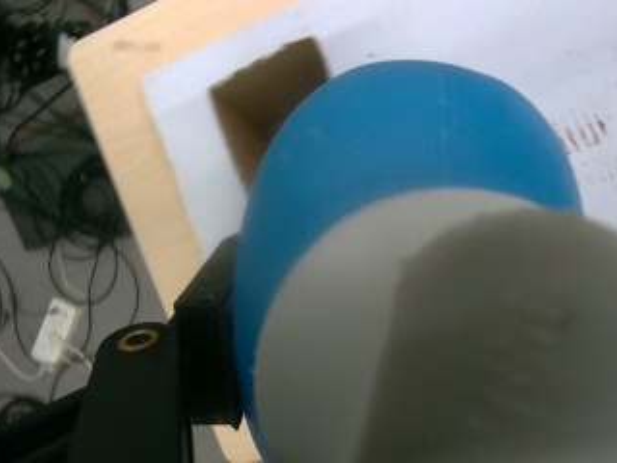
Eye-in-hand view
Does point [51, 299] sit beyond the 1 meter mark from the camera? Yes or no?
yes
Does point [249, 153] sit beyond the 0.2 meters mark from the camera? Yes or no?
yes
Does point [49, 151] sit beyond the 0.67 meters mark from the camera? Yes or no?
yes
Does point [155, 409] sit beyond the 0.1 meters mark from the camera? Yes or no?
no
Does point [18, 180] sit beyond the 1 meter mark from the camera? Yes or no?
yes
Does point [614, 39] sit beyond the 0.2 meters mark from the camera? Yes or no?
yes
